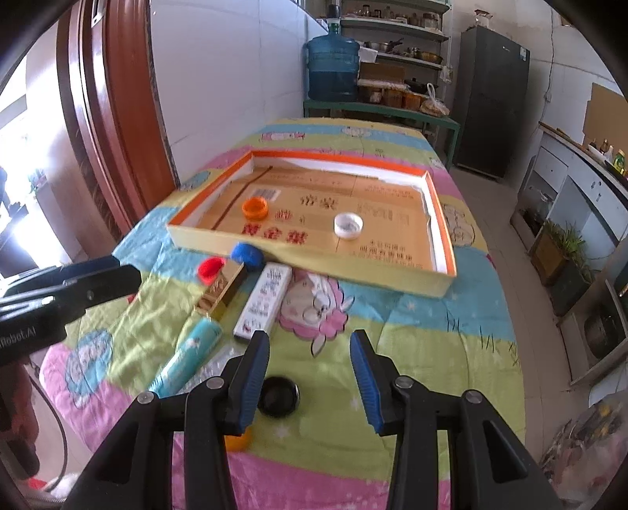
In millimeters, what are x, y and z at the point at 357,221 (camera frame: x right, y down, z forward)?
(51, -58, 259)

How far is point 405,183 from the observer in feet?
1.13

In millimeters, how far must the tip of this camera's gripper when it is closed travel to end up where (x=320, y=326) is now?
60

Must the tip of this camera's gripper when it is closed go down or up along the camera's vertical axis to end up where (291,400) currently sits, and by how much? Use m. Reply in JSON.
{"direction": "down", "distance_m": 0.047}

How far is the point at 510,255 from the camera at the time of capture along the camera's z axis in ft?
3.32

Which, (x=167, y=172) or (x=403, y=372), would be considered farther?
(x=167, y=172)

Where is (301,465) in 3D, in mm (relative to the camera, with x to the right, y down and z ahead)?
(-6, 121, 117)

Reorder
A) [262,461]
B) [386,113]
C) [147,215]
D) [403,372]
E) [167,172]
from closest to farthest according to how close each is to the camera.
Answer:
1. [262,461]
2. [403,372]
3. [147,215]
4. [167,172]
5. [386,113]

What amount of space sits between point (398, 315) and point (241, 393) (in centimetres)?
15.5

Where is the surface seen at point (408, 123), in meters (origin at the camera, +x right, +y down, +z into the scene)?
(0.838, -1.303, 1.672)

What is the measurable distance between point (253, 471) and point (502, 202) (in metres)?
2.17

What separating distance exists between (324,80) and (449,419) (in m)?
1.36

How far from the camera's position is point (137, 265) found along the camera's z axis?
23.8cm

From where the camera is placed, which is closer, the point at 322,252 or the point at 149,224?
the point at 322,252

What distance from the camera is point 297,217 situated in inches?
10.92

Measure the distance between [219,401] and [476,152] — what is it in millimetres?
2470

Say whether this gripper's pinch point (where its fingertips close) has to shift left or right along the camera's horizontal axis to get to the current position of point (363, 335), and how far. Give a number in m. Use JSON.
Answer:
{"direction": "right", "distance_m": 0.024}

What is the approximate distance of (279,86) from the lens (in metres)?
0.69

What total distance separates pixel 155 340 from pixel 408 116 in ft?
4.25

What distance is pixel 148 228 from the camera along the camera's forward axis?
0.29 metres

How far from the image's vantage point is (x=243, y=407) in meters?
0.07

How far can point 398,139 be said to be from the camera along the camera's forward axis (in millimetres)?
552

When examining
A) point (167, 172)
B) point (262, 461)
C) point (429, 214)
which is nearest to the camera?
point (262, 461)

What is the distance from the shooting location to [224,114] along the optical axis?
0.45m

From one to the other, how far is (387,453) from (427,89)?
249.6 centimetres

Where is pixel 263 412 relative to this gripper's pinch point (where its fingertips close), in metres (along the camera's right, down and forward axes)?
(-0.033, 0.055, 0.010)

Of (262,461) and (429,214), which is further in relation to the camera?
(429,214)
